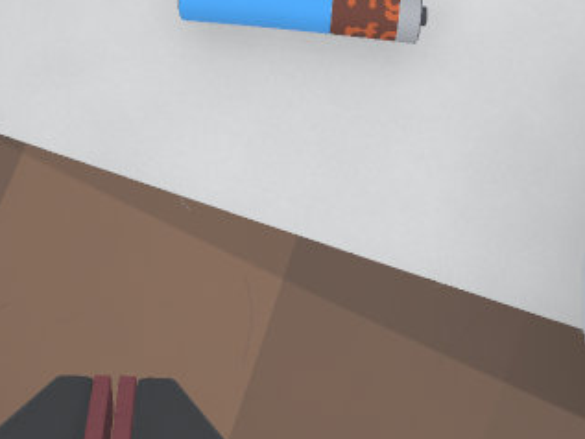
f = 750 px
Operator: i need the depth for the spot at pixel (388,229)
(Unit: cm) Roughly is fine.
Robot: Roughly 14 cm from the viewpoint.
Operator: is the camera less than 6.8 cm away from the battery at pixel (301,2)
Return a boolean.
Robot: False
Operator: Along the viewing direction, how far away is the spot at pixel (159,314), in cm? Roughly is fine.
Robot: The camera is 14 cm from the spot at pixel (159,314).
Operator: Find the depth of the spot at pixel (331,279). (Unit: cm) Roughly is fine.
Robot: 14 cm.
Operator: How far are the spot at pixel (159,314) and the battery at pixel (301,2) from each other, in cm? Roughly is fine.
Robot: Straight line: 6 cm.
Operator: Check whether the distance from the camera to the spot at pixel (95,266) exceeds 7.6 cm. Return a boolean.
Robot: True
